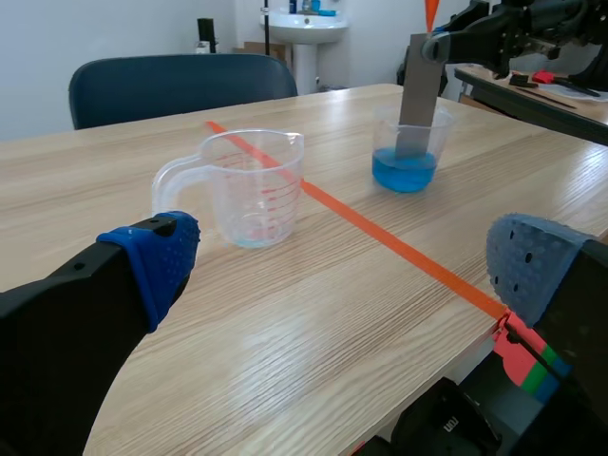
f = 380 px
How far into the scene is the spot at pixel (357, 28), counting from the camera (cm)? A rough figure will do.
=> 250 cm
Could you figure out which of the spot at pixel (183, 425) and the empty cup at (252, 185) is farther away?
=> the empty cup at (252, 185)
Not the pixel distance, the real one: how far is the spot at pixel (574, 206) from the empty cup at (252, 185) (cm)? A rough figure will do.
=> 41 cm
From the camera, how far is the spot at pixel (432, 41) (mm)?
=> 373 mm
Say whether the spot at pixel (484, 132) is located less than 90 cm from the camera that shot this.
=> yep
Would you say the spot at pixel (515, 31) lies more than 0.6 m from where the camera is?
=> nope
